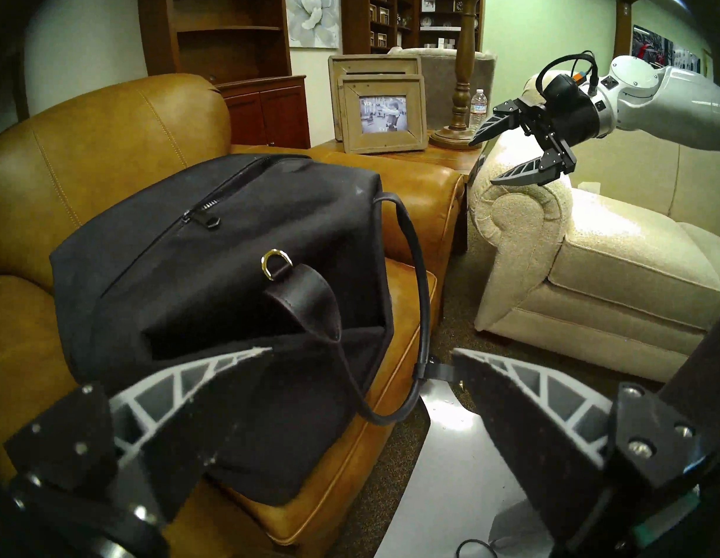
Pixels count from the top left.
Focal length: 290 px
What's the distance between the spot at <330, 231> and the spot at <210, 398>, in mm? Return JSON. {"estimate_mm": 195}
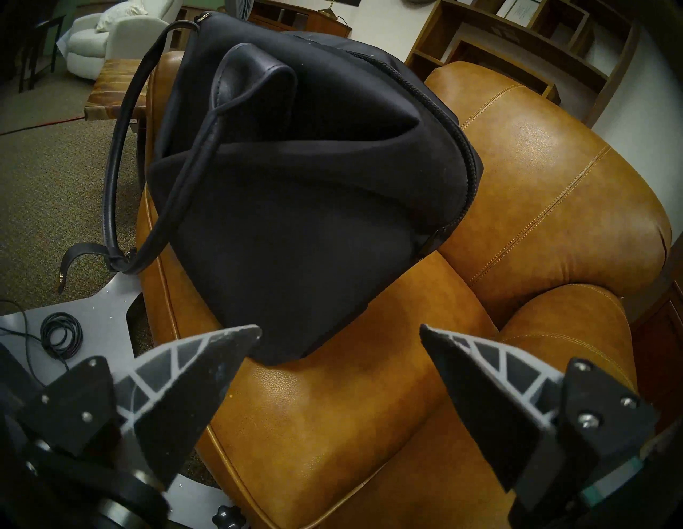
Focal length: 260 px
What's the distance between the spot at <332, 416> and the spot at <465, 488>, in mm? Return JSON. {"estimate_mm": 138}
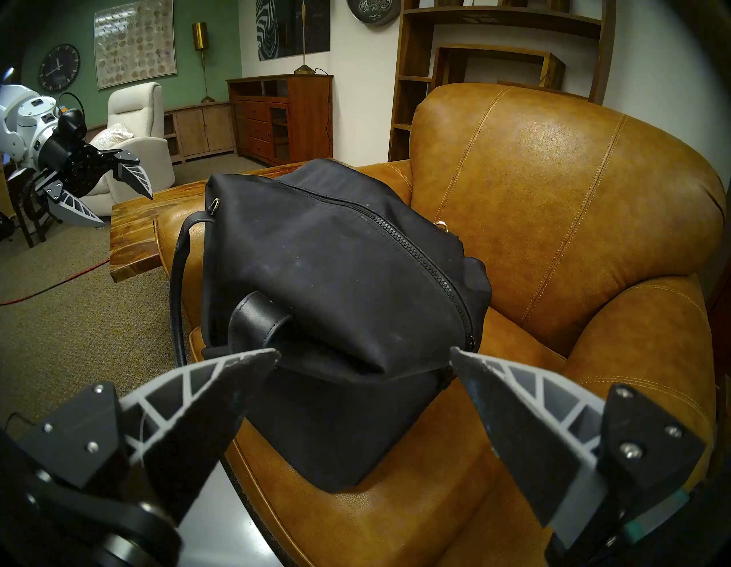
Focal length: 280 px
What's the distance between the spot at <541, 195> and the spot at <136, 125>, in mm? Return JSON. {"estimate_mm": 2924}
